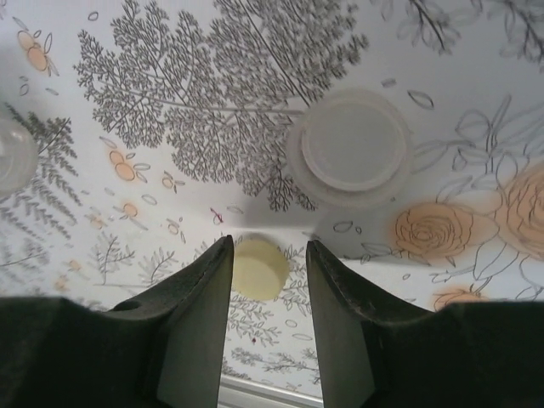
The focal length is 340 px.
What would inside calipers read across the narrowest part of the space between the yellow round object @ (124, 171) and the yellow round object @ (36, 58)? 5.1 cm
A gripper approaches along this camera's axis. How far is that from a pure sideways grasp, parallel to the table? 52 degrees
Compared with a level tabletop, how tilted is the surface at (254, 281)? 30 degrees
